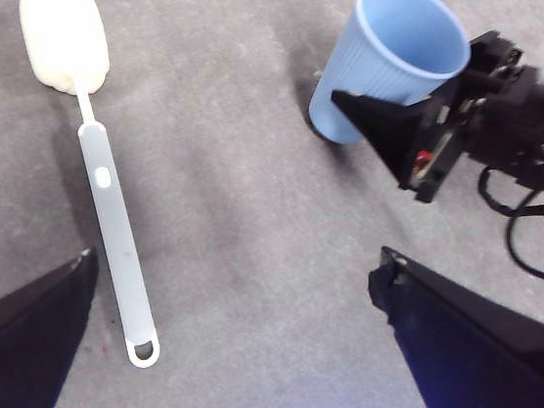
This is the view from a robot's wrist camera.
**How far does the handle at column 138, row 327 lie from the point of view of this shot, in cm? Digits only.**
28.0

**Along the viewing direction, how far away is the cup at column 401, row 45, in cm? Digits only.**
35.3

